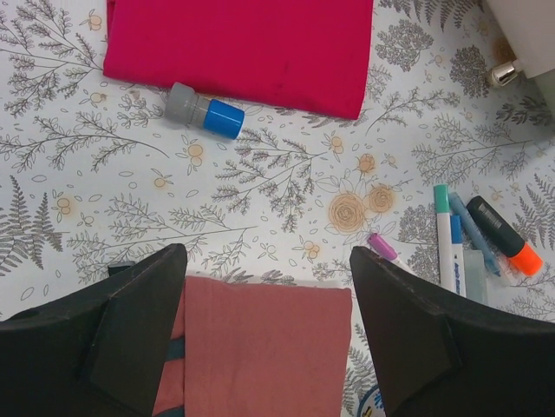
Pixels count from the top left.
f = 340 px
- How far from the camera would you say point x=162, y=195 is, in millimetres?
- 297 millimetres.
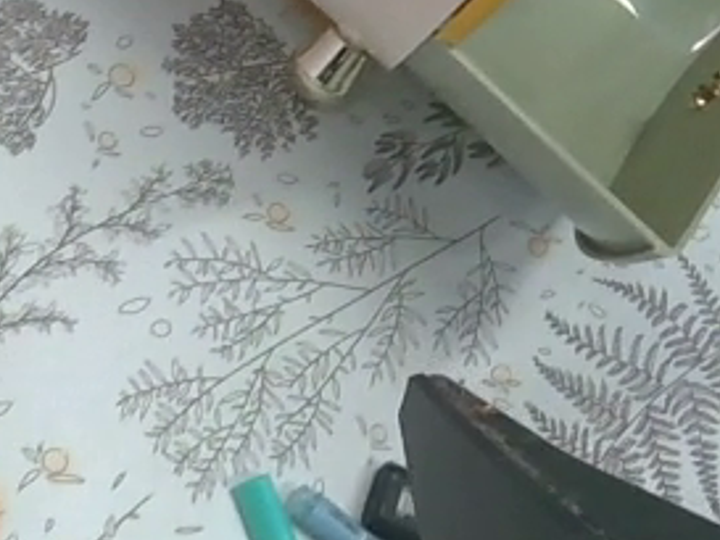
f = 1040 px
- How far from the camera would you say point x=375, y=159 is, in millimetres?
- 389 millimetres.
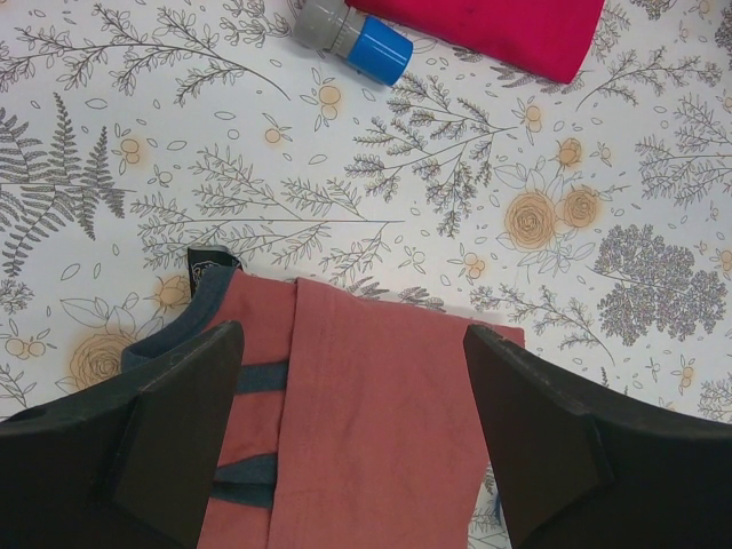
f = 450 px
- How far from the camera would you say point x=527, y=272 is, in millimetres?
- 309 millimetres.
